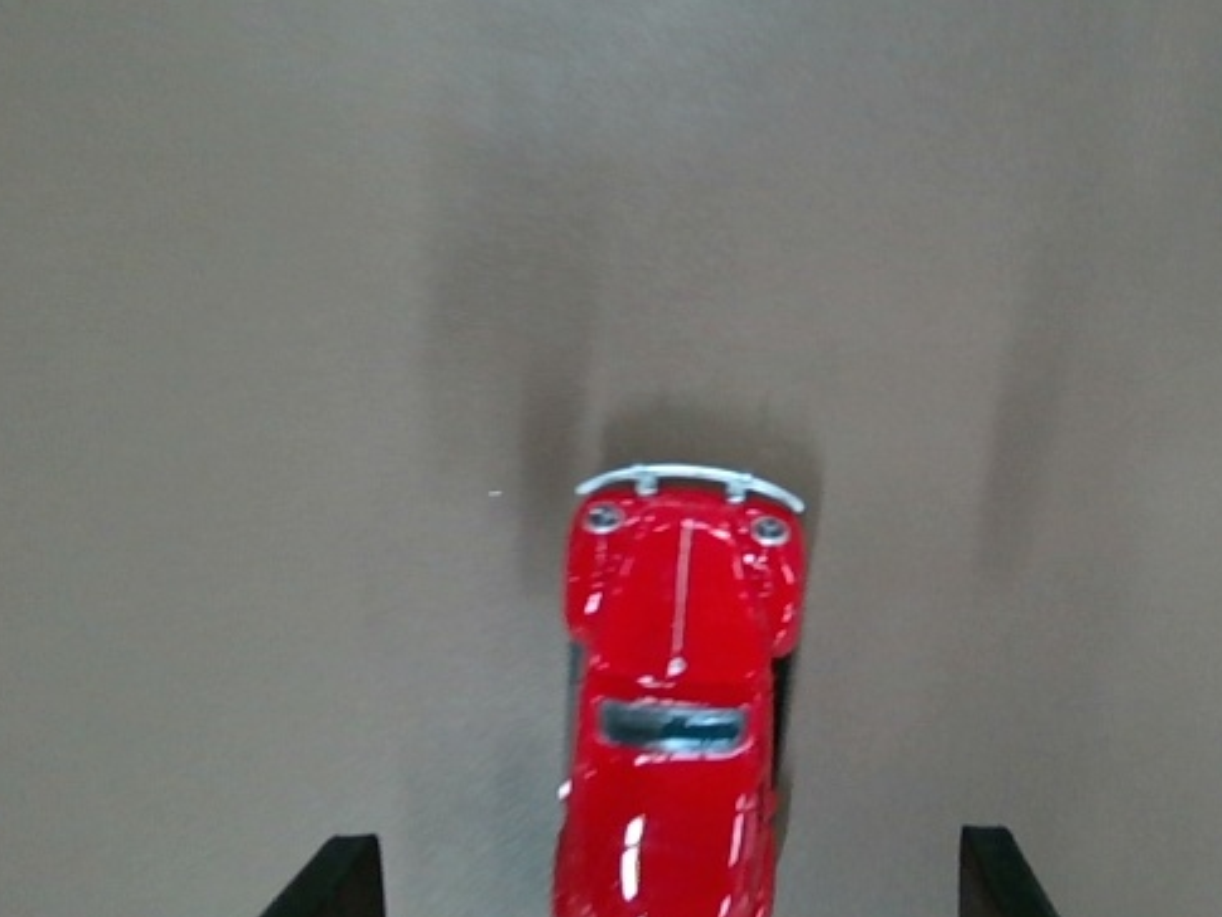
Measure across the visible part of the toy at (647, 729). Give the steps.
True span ≈ 3.8 cm
Edges: (571, 723), (774, 740)
Span in pixels = √((774 − 571)² + (740 − 723)²) = 204 px
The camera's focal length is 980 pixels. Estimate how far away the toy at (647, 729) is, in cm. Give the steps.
Depth = focal length × true span ÷ span in pixels = 980 × 3.8 ÷ 204 = 18.3 cm
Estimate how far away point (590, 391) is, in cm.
19.7
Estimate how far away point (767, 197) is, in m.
0.190
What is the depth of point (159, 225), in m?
0.188
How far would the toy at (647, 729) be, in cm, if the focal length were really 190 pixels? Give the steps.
Depth = focal length × true span ÷ span in pixels = 190 × 3.8 ÷ 204 = 3.5 cm
